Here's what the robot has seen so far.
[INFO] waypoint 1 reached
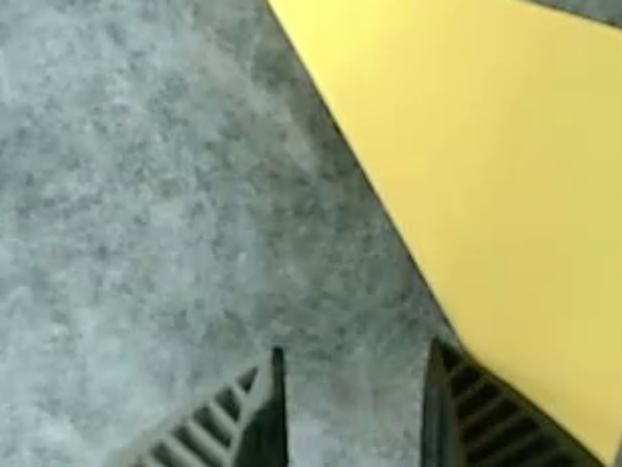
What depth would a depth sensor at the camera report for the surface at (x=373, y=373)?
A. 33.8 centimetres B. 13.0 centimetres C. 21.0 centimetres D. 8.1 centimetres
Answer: B.
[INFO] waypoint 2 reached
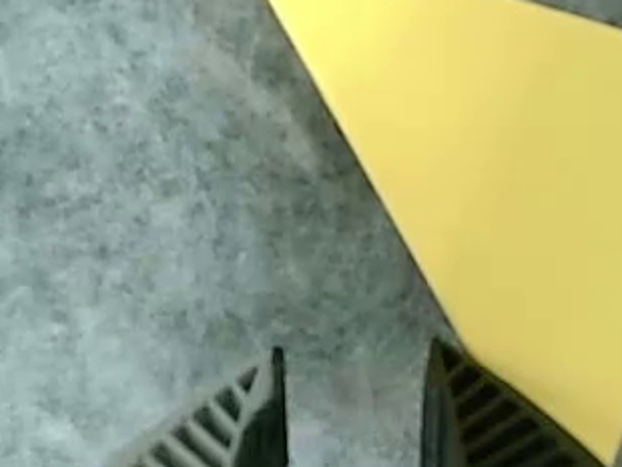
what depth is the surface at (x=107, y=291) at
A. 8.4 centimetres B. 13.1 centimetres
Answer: B.
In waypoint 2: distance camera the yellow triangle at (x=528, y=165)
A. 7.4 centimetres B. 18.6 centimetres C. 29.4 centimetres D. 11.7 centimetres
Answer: D.
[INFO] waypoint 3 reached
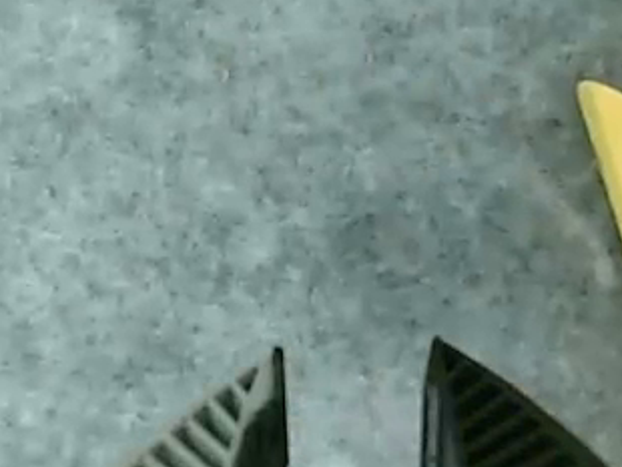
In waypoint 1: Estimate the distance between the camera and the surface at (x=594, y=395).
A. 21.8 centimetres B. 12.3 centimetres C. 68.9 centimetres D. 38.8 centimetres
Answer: B.
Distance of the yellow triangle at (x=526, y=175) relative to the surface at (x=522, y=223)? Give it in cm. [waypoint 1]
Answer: 0.6 centimetres
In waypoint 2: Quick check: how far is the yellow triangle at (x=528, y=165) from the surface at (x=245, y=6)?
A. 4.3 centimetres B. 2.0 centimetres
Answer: A.
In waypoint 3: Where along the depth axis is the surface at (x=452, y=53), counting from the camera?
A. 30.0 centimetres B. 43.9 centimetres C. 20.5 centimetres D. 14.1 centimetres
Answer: D.
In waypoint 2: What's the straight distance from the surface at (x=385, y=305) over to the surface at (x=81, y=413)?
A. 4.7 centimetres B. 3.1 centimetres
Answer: A.
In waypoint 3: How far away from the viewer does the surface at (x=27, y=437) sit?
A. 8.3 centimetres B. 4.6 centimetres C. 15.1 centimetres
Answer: C.
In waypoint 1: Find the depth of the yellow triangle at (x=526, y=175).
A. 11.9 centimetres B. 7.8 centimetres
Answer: A.
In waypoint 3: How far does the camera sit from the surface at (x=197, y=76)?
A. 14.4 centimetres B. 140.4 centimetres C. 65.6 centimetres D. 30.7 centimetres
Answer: A.
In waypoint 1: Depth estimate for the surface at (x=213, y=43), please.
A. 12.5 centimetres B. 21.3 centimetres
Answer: A.
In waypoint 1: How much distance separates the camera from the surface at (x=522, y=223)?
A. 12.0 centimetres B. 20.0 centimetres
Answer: A.
